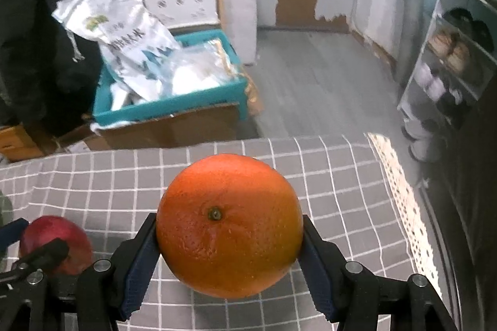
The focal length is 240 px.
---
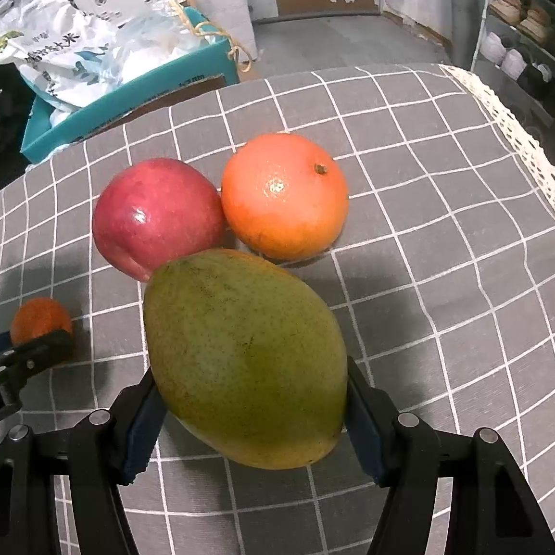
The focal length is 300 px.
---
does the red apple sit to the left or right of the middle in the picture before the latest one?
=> left
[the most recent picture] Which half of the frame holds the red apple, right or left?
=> left
